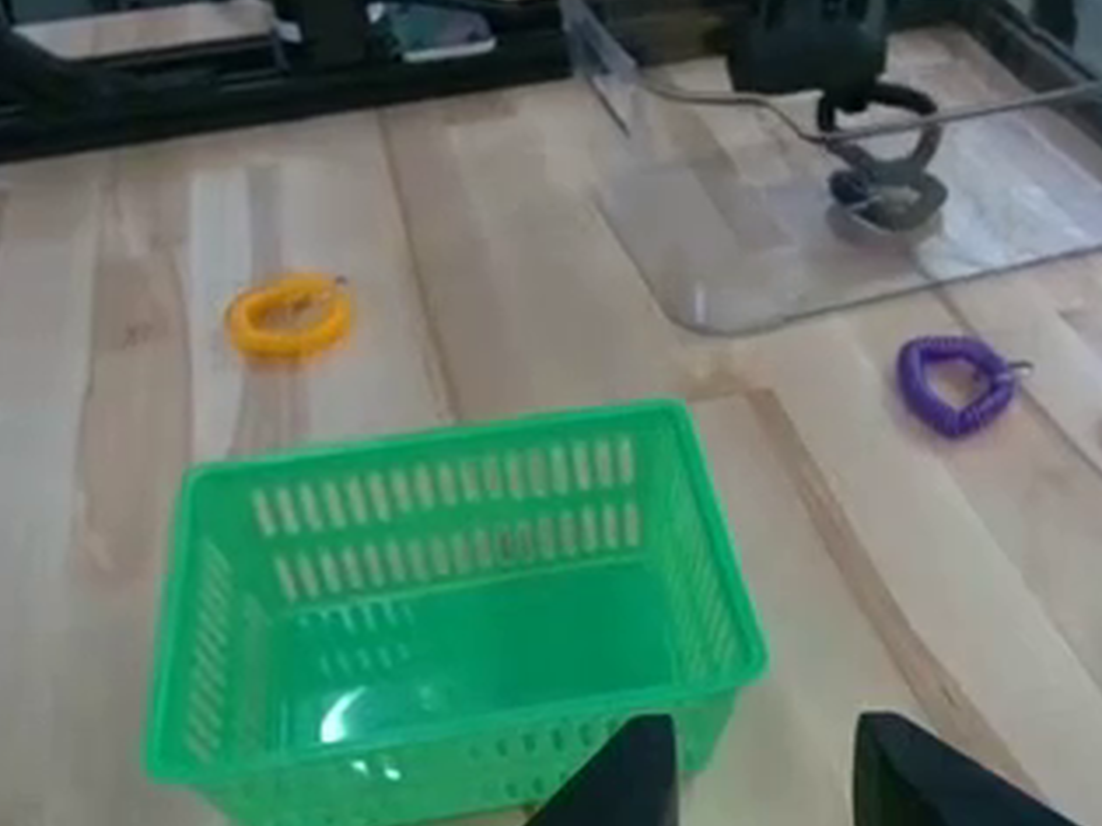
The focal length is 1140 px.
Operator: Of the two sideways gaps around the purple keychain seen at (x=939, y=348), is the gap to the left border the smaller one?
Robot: No
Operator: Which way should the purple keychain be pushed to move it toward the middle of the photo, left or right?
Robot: Left
